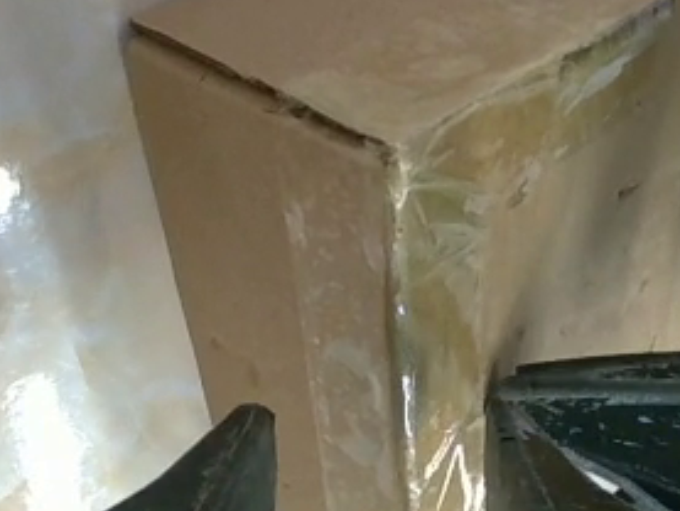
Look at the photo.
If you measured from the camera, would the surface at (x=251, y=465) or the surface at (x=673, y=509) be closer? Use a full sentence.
Of the surface at (x=251, y=465) and the surface at (x=673, y=509), the shallower in depth is the surface at (x=251, y=465).
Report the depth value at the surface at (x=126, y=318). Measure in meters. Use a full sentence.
As far as I can tell, the surface at (x=126, y=318) is 0.182 meters from the camera.
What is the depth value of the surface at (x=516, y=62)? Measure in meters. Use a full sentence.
The distance from the camera to the surface at (x=516, y=62) comes out to 0.134 meters.
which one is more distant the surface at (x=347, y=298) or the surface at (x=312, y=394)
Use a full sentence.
Of the surface at (x=347, y=298) and the surface at (x=312, y=394), the one with the larger depth is the surface at (x=312, y=394).
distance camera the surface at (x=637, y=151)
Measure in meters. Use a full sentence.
From the viewpoint of this photo, the surface at (x=637, y=151) is 0.169 meters away.
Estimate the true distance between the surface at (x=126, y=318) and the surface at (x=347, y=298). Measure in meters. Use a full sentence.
The surface at (x=126, y=318) and the surface at (x=347, y=298) are 0.057 meters apart.
